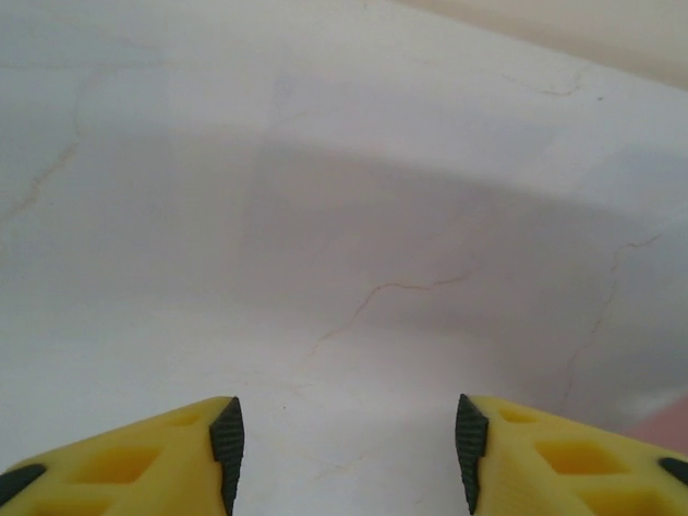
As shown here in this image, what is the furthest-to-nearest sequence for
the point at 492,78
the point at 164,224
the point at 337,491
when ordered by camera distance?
1. the point at 492,78
2. the point at 164,224
3. the point at 337,491

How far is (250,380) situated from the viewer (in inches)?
9.46

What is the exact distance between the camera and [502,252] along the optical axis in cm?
33.3

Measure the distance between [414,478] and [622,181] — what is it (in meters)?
0.349

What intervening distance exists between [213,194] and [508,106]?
289 millimetres

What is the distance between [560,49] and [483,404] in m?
0.511

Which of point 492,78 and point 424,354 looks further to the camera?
point 492,78

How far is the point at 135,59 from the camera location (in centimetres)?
29.5

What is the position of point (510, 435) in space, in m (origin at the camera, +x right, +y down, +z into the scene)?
(0.028, 0.029, 0.071)

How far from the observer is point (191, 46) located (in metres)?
0.314

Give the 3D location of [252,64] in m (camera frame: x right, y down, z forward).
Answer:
(-0.070, -0.147, 0.325)

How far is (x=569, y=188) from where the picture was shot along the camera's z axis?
387 millimetres

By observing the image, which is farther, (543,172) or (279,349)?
(543,172)

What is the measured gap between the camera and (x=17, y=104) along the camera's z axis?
258 mm

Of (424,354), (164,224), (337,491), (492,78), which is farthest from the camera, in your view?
(492,78)

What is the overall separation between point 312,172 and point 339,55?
123 mm

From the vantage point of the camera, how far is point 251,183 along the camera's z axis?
11.29 inches

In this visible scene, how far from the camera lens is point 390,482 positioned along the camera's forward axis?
243mm

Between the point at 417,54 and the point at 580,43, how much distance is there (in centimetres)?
21.2

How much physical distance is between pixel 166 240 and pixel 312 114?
0.481 ft

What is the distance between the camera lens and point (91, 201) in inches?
9.83

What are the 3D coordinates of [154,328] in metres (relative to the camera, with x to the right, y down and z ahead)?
(-0.104, 0.039, 0.235)
